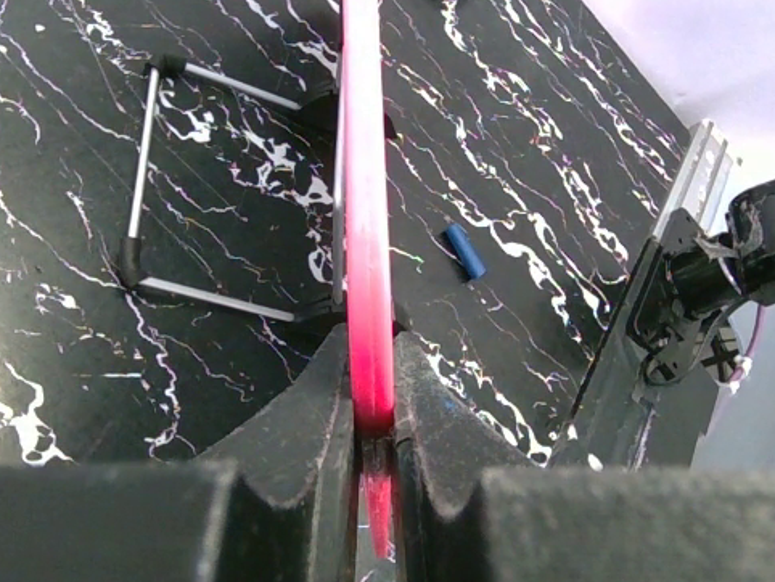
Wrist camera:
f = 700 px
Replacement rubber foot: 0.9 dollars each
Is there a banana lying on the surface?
No, there is no banana in view.
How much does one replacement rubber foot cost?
0.9 dollars
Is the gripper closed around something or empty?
It is closed around something.
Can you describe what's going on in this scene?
A dark gripper is holding a long, bright pink object over a black surface with white marble-like veins. A metal frame with black corner joints and a small blue cylinder are on the surface. At the right there is a metal rail with black mechanical parts attached.
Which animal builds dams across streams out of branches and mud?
The beaver
Distance from the end of the fingers to the pink strip seen at 362,184, please. Reply in plain English.
Estimated at 0.058 m.
